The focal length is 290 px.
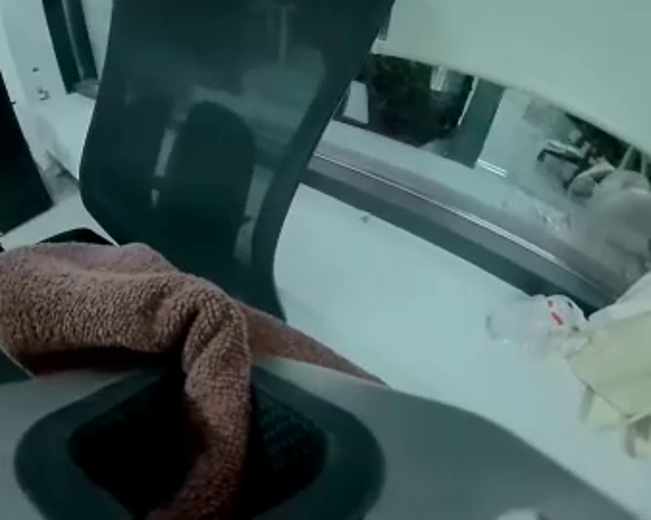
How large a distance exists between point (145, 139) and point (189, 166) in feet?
0.359

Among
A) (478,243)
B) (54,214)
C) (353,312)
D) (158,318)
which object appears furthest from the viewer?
(54,214)

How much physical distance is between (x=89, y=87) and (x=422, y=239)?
1794 mm

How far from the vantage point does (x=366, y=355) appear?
0.485 metres

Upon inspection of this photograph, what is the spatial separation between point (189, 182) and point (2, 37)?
168.4cm

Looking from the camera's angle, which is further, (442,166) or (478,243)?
(442,166)

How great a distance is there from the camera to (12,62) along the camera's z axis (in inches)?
26.84

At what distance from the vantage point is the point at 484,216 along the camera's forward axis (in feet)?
2.194

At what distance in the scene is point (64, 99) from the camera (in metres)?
1.009

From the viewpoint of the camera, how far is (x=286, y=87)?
31.6 cm

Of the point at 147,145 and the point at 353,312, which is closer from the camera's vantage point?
the point at 147,145

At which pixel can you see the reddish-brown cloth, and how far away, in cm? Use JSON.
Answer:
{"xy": [112, 312], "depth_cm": 8.0}

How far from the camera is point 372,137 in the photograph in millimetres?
898

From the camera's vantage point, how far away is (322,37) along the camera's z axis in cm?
29.1

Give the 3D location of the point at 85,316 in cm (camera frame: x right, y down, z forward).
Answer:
(-7.8, 2.4, 7.7)

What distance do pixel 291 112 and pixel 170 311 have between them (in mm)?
303

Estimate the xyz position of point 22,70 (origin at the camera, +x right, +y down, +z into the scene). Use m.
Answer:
(-1.513, -0.973, 0.740)

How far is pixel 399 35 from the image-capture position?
0.369 metres
